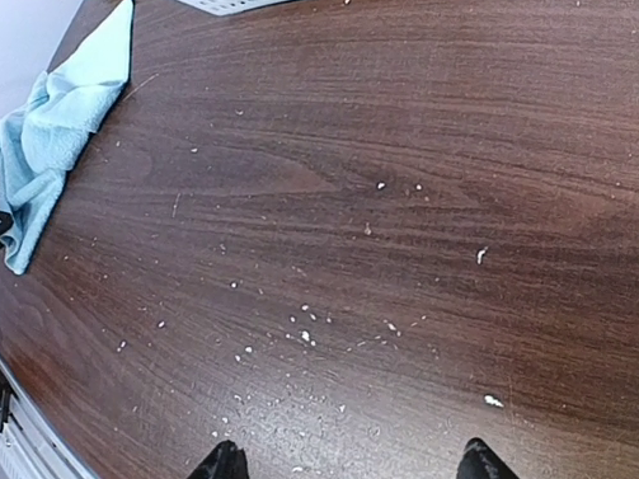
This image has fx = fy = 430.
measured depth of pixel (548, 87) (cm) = 19.3
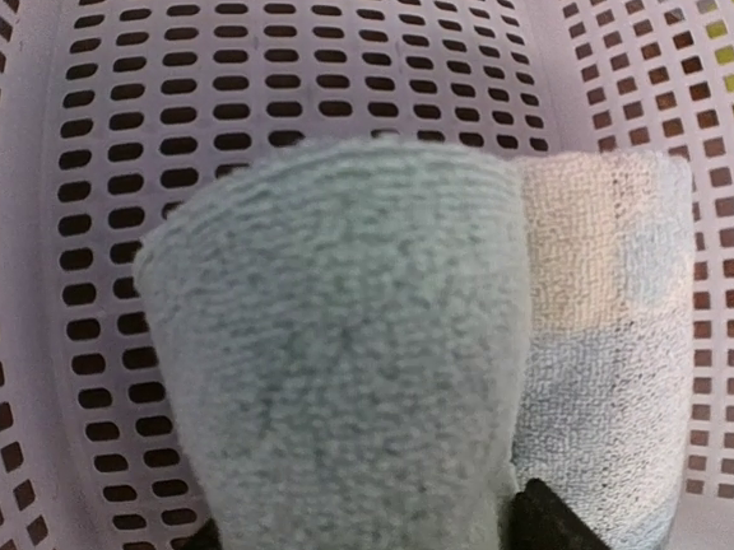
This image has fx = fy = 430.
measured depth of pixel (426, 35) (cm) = 13.5
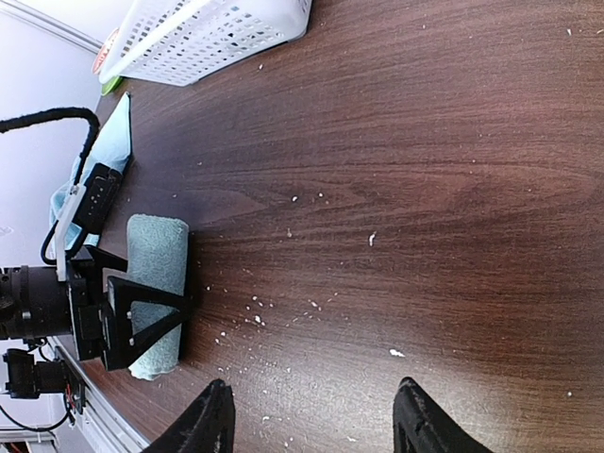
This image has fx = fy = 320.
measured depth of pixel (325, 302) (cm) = 19.8
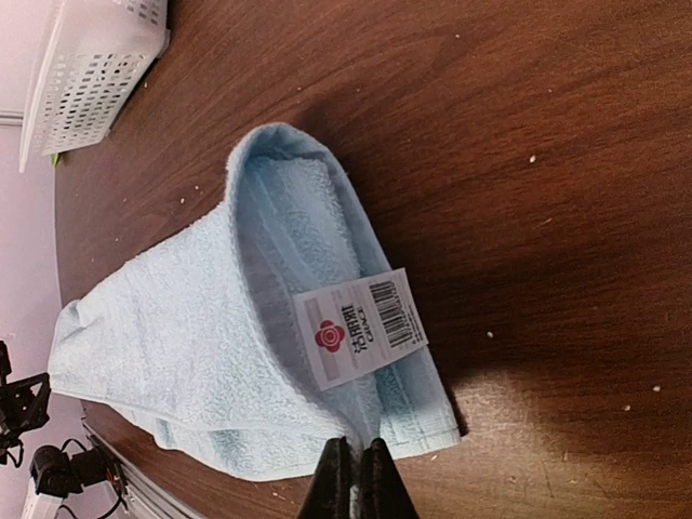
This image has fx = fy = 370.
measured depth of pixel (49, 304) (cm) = 61.5
